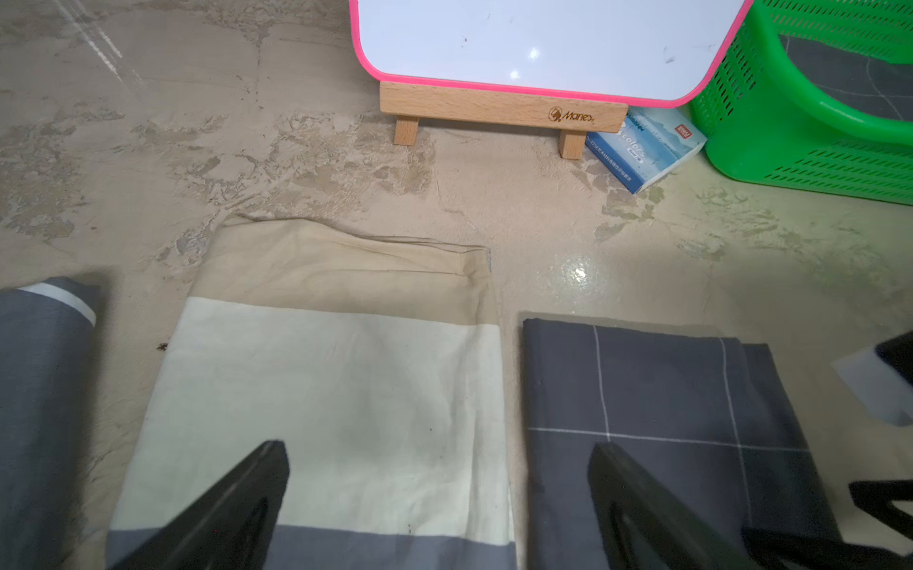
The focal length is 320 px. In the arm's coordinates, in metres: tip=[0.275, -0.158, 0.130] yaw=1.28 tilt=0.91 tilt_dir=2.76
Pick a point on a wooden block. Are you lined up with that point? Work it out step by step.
Wooden block: at (407, 99)
Where the gripper would land if it went straight down: (421, 446)
Error right in the image ≈ -0.019 m
Error up in the image ≈ 0.221 m
Image right, in the arm's axes = (cos(yaw), sin(yaw)) = (cos(1.28), sin(1.28)) = (0.287, 0.958)
Image up, in the arm's axes = (-sin(yaw), cos(yaw)) = (-0.958, 0.287)
Move = error right × image right + error up × image up = -0.019 × (0.287, 0.958) + 0.221 × (-0.958, 0.287) = (-0.217, 0.045) m
New position = tip + move = (0.275, -0.158) + (-0.217, 0.045) = (0.058, -0.113) m
Length of the move = √((-0.217)² + 0.045²) = 0.222 m
Lined up (within 0.02 m)? 0.222 ≥ 0.02, so no
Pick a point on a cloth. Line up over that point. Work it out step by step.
Cloth: at (334, 347)
Where the gripper would land if it went straight down: (421, 446)
Error right in the image ≈ -0.060 m
Error up in the image ≈ 0.056 m
Image right, in the arm's axes = (cos(yaw), sin(yaw)) = (cos(1.28), sin(1.28)) = (0.287, 0.958)
Image up, in the arm's axes = (-sin(yaw), cos(yaw)) = (-0.958, 0.287)
Move = error right × image right + error up × image up = -0.060 × (0.287, 0.958) + 0.056 × (-0.958, 0.287) = (-0.071, -0.041) m
New position = tip + move = (0.275, -0.158) + (-0.071, -0.041) = (0.204, -0.199) m
Length of the move = √((-0.071)² + (-0.041)²) = 0.082 m
Already lined up (within 0.02 m)? 0.082 ≥ 0.02, so no
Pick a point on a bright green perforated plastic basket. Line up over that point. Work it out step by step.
Bright green perforated plastic basket: at (787, 137)
Where the gripper would land if it went straight down: (421, 446)
Error right in the image ≈ 0.286 m
Error up in the image ≈ 0.208 m
Image right, in the arm's axes = (cos(yaw), sin(yaw)) = (cos(1.28), sin(1.28)) = (0.287, 0.958)
Image up, in the arm's axes = (-sin(yaw), cos(yaw)) = (-0.958, 0.287)
Move = error right × image right + error up × image up = 0.286 × (0.287, 0.958) + 0.208 × (-0.958, 0.287) = (-0.117, 0.334) m
New position = tip + move = (0.275, -0.158) + (-0.117, 0.334) = (0.158, 0.176) m
Length of the move = √((-0.117)² + 0.334²) = 0.354 m
Already lined up (within 0.02 m)? 0.354 ≥ 0.02, so no
